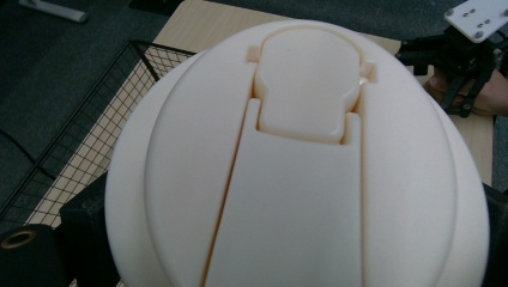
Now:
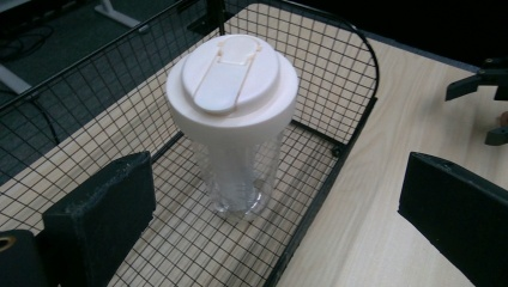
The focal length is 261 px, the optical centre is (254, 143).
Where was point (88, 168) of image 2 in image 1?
hidden
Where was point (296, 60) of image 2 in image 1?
hidden
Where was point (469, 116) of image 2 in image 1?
hidden
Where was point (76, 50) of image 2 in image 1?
[16, 58]
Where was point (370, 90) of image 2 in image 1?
hidden
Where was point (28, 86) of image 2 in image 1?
out of view
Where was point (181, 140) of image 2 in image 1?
hidden
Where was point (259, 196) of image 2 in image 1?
hidden
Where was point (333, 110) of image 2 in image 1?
hidden
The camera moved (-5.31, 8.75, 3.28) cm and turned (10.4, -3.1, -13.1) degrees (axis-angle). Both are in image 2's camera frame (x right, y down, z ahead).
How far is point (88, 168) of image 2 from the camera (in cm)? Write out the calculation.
Match in image 1: hidden, so can't triangulate
Depth by eye ≈ 33.8 cm
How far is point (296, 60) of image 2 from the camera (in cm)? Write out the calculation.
Match in image 1: hidden, so can't triangulate
Depth by eye ≈ 47.0 cm
